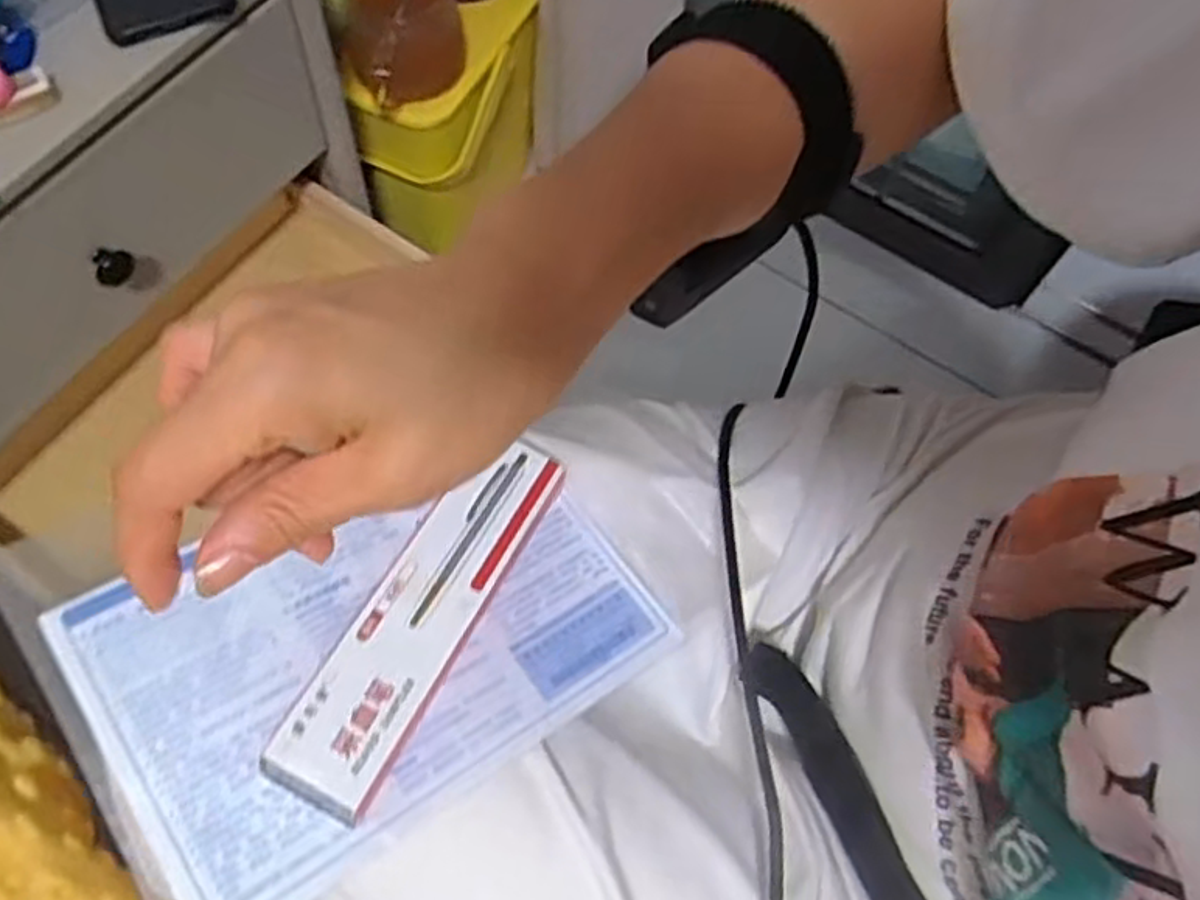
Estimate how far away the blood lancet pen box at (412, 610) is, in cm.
35.8
